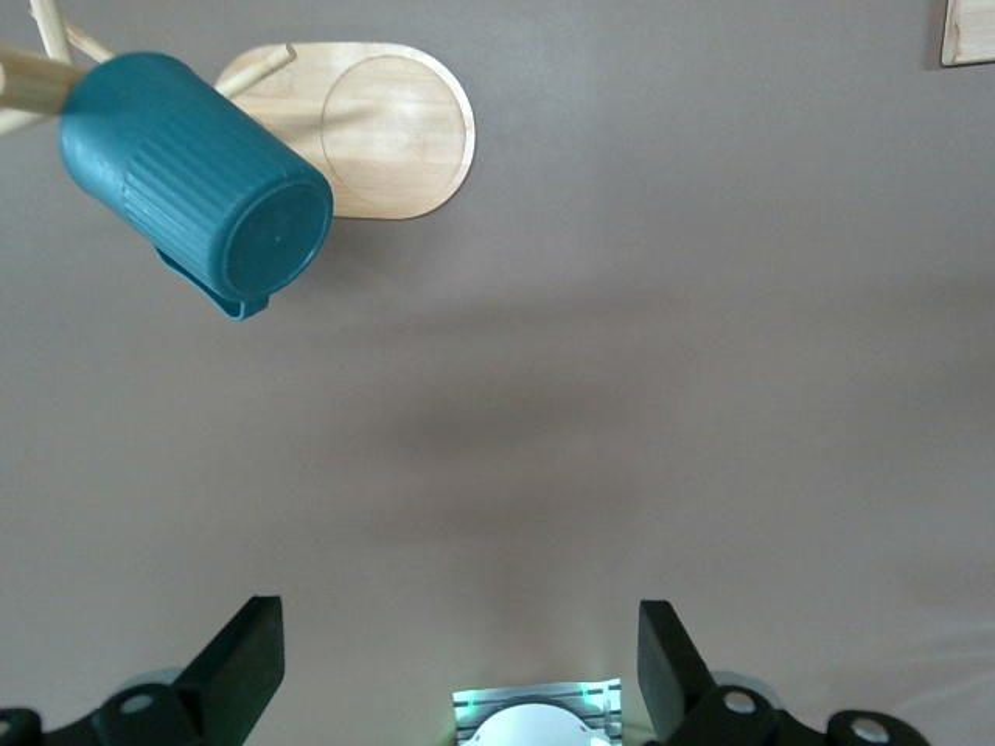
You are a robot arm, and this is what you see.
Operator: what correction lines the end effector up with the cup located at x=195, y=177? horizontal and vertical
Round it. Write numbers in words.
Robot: twelve centimetres left; fourteen centimetres up
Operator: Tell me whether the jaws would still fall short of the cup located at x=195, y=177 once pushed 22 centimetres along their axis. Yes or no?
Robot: no
